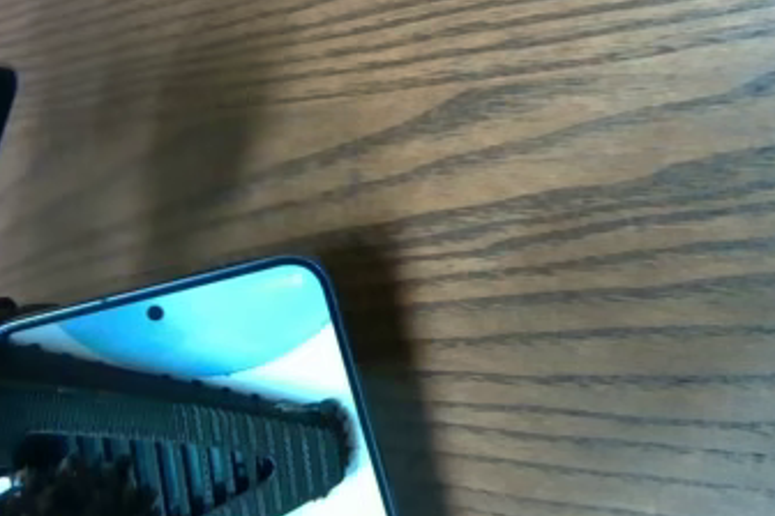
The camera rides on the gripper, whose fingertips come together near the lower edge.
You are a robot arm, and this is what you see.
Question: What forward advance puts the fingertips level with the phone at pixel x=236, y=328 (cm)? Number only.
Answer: 7.2

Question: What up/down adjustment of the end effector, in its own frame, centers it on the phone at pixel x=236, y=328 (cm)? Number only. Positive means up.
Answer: -2.0

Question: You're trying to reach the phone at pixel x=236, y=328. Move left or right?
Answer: left

